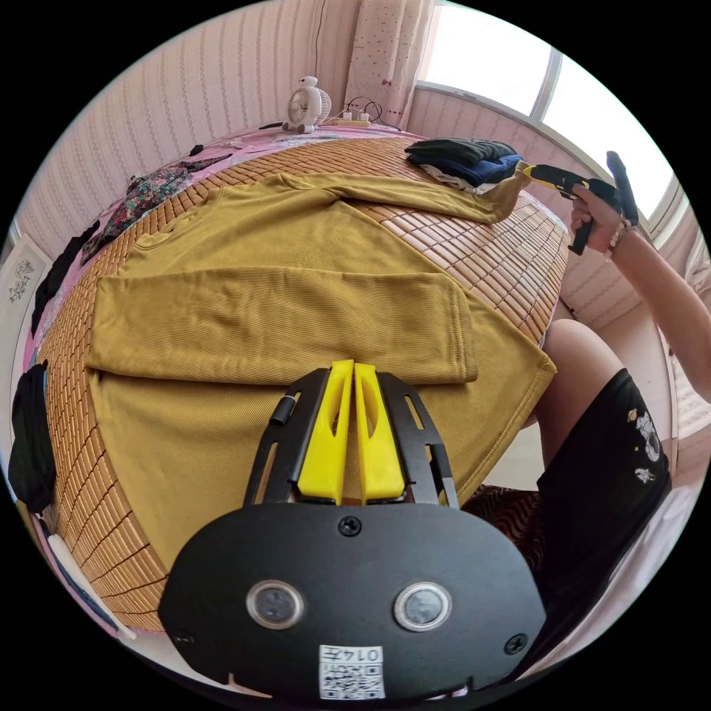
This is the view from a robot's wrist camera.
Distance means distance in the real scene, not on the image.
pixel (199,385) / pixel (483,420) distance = 10 in
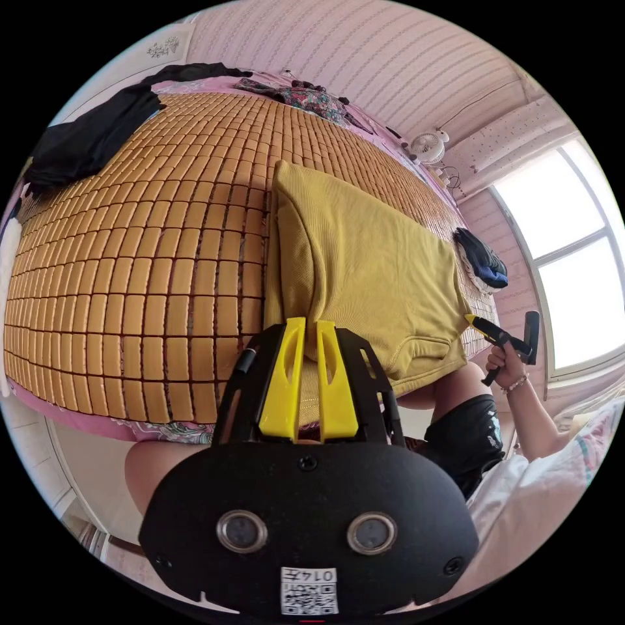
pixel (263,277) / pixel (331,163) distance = 14 in
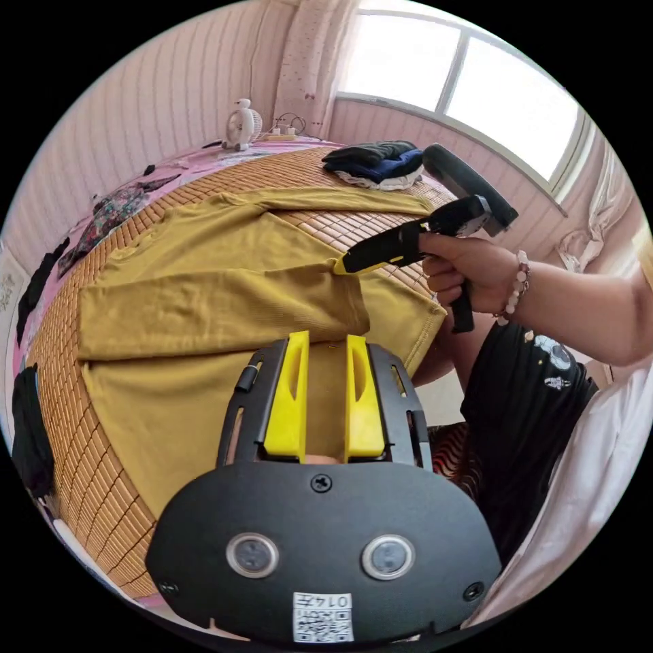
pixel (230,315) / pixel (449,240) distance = 10 in
